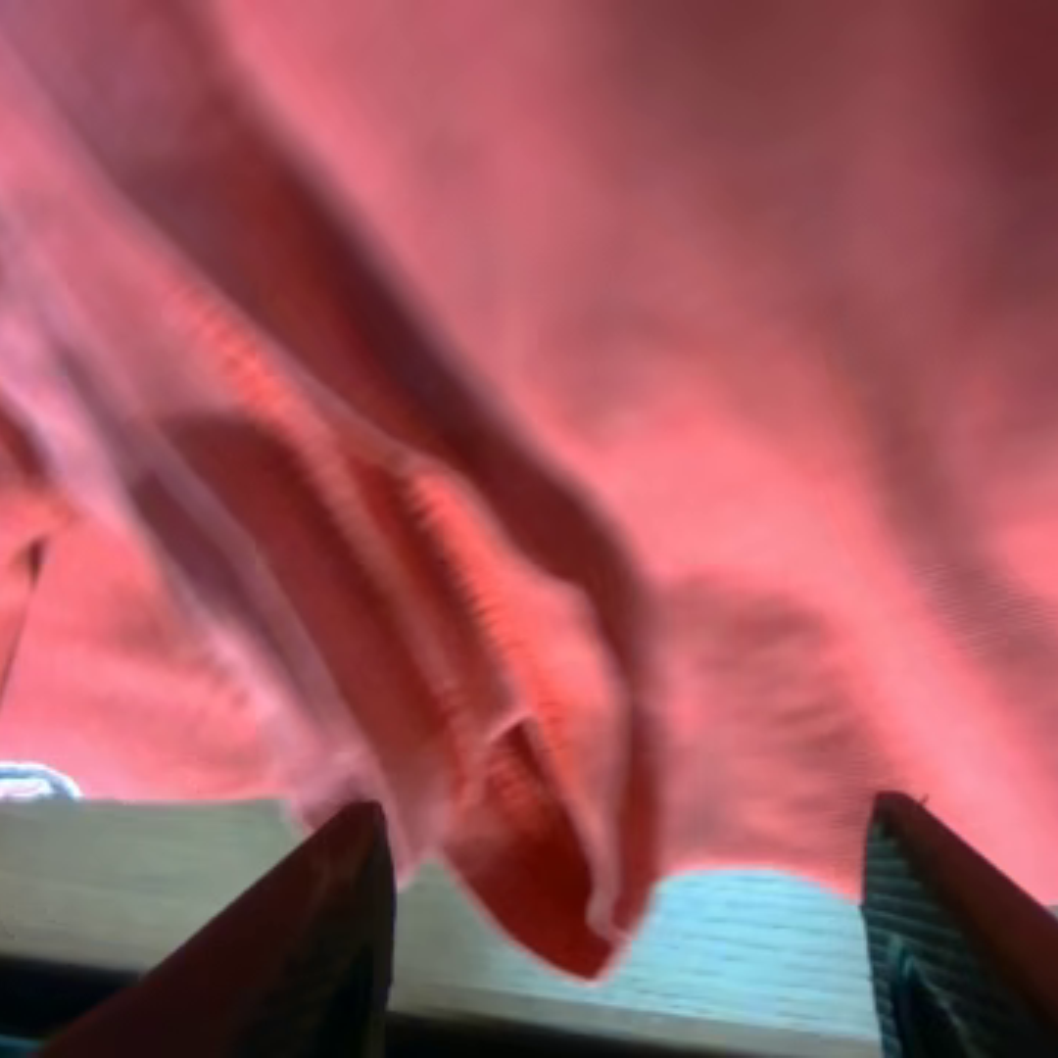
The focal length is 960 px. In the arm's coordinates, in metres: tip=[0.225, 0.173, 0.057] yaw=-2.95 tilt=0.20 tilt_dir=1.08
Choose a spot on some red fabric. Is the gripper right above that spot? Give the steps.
Red fabric: at (765, 409)
Spot straight below the gripper: (678, 521)
Offset right in the picture ≈ 0.012 m
Offset up in the picture ≈ 0.020 m
Picture right, in the arm's axes = (cos(yaw), sin(yaw)) = (cos(-2.95), sin(-2.95)) = (-0.982, -0.190)
Picture up, in the arm's axes = (-sin(yaw), cos(yaw)) = (0.190, -0.982)
Move = offset right * picture right + offset up * picture up = 0.012 * (-0.982, -0.190) + 0.020 * (0.190, -0.982) = (-0.008, -0.022) m
Goal = tip + move = (0.225, 0.173) + (-0.008, -0.022) = (0.217, 0.151) m
Length of the move = sqrt((-0.008)^2 + (-0.022)^2) = 0.023 m
Lined up (within 0.02 m)? 0.023 >= 0.02, so no
